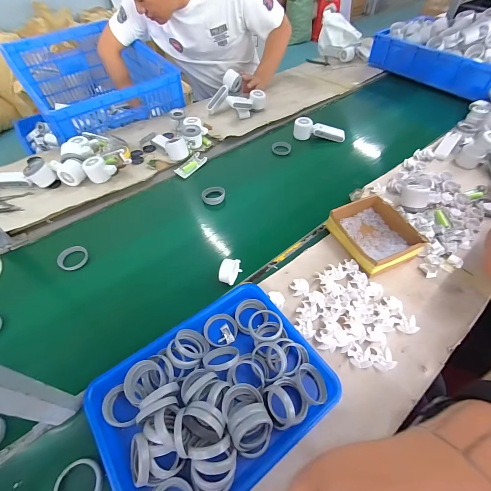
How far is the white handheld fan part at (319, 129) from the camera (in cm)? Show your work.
Opposite edges: (293, 128), (344, 131)
Actual span: about 17.8 cm
Apparent span = sqrt((344 - 293)^2 + (131 - 128)^2) = 51 px
Focal length: about 270 px
Distance from the camera = focal length * actual span / apparent span = 270 * 17.8 / 51 = 94.2 cm
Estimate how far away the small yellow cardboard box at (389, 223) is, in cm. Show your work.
Opposite edges: (345, 204), (401, 263)
Actual span: about 17.9 cm
Apparent span = sqrt((401 - 345)^2 + (263 - 204)^2) = 81 px
Distance from the camera = focal length * actual span / apparent span = 270 * 17.9 / 81 = 59.7 cm
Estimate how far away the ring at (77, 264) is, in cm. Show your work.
Opposite edges: (56, 258), (89, 258)
Actual span: about 7.3 cm
Apparent span = 89 - 56 = 33 px
Distance from the camera = focal length * actual span / apparent span = 270 * 7.3 / 33 = 59.7 cm
